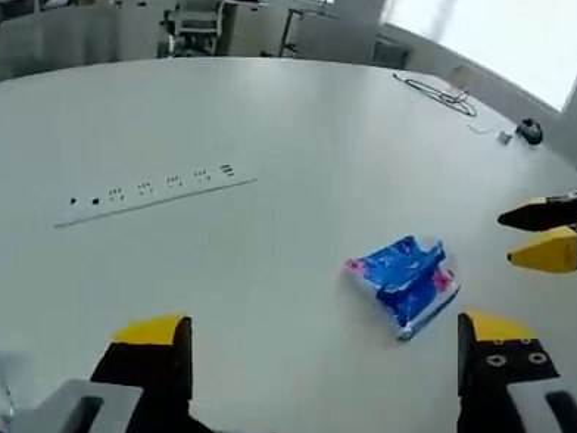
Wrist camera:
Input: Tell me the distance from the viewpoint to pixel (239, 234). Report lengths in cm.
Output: 36.1 cm
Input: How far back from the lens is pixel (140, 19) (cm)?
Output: 219.5 cm
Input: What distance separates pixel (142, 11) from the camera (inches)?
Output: 84.6 in
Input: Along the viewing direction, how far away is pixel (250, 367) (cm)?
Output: 24.8 cm
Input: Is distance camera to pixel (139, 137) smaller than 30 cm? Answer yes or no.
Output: no
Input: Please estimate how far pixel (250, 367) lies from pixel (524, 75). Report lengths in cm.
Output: 234.3 cm
